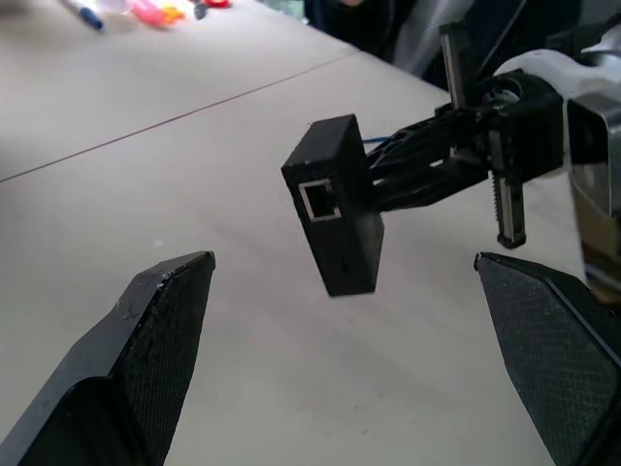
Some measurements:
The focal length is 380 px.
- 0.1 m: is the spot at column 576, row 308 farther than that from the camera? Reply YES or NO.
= NO
